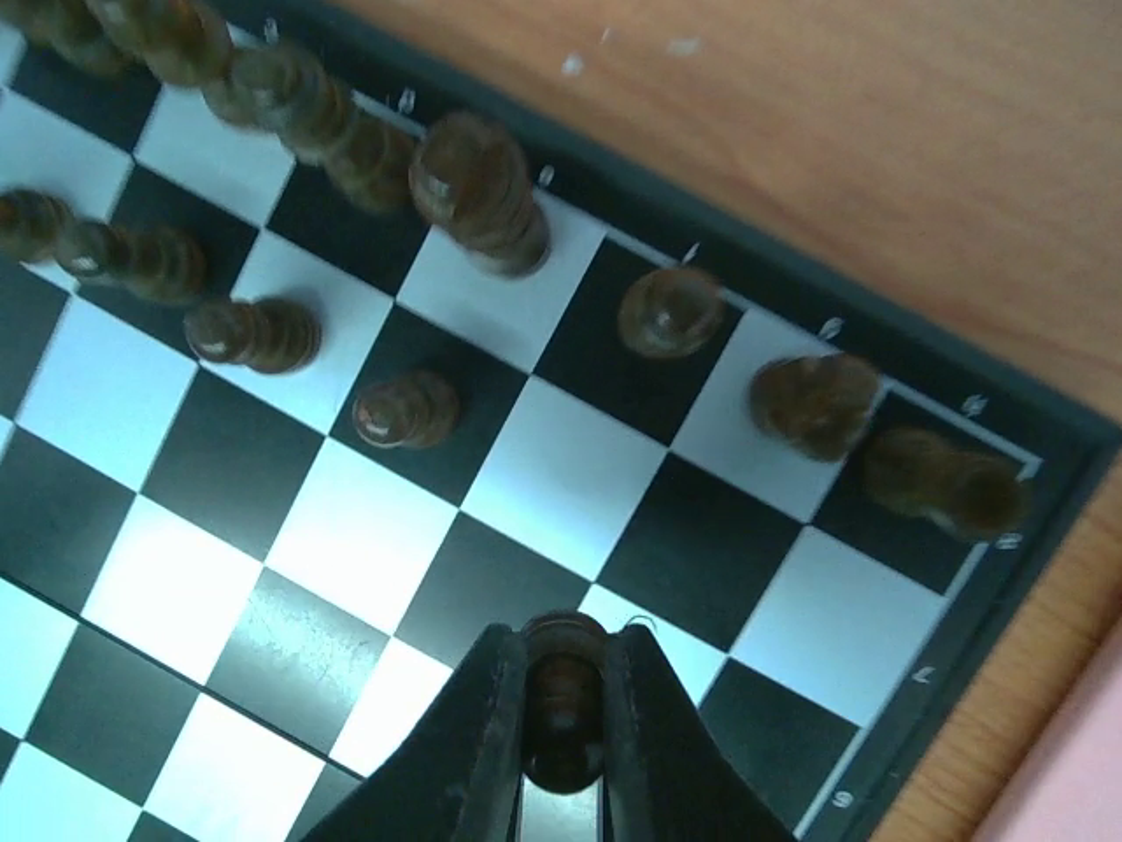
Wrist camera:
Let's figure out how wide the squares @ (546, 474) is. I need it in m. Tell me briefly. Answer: Somewhere near 0.031 metres.
